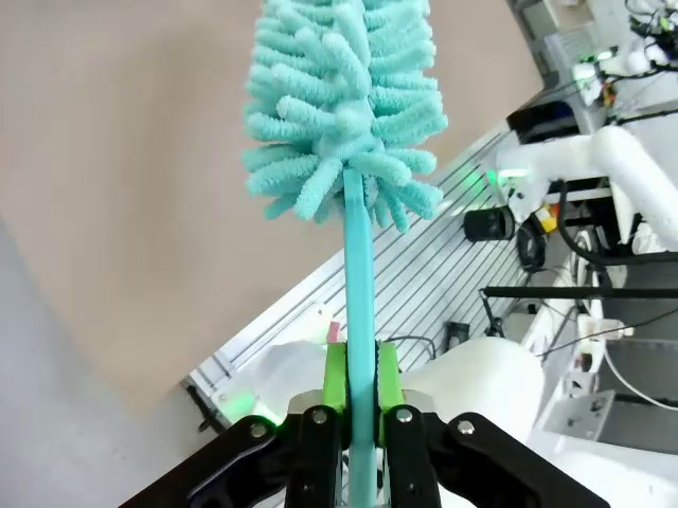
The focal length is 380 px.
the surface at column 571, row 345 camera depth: 102.9 cm.
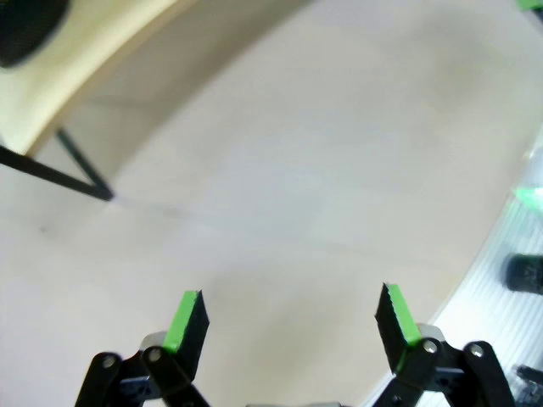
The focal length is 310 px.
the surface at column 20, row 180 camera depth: 29.5 cm.
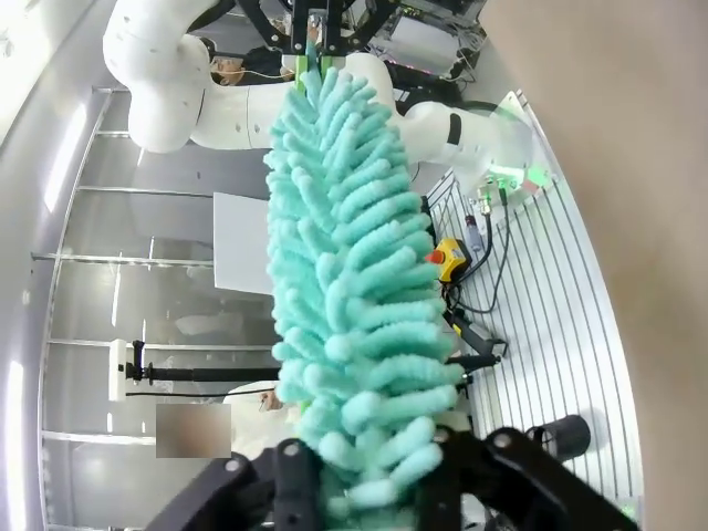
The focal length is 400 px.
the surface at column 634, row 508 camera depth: 43.4 cm.
